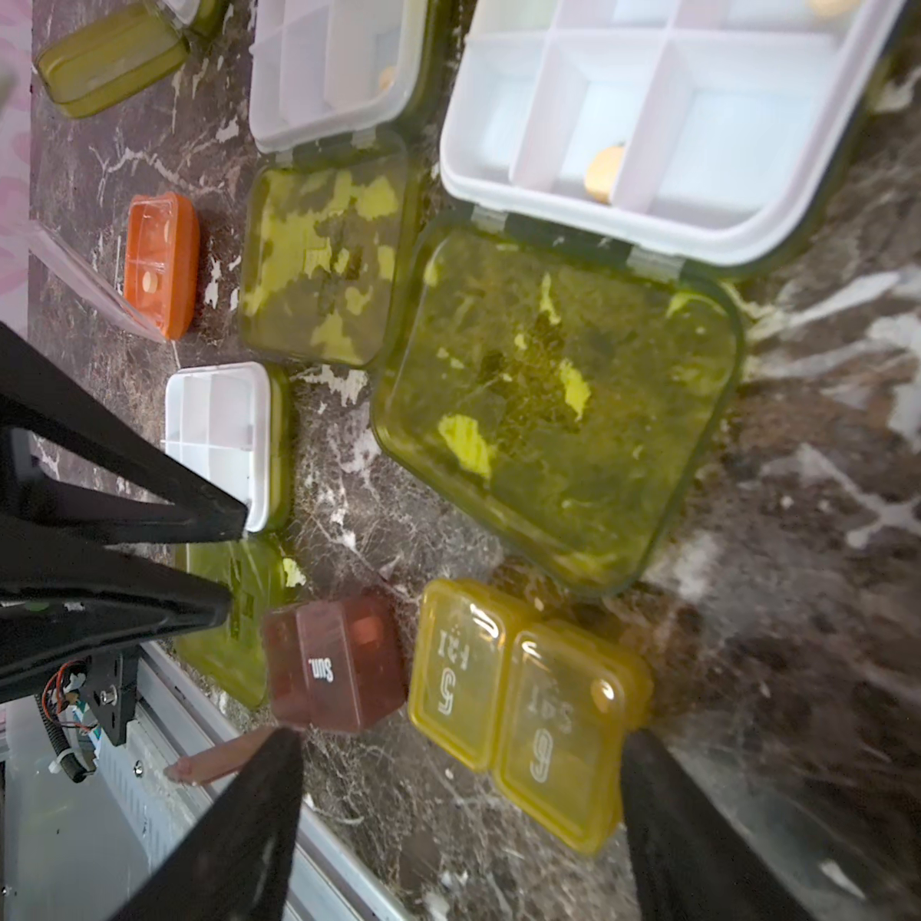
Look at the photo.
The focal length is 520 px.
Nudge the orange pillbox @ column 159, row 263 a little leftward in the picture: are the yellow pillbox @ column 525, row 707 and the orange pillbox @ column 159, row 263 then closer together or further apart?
Further apart
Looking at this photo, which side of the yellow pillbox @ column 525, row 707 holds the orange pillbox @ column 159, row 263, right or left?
Left
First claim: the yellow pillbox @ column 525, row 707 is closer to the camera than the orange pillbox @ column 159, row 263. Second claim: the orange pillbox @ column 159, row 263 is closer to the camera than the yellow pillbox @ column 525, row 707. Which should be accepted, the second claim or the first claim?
The first claim
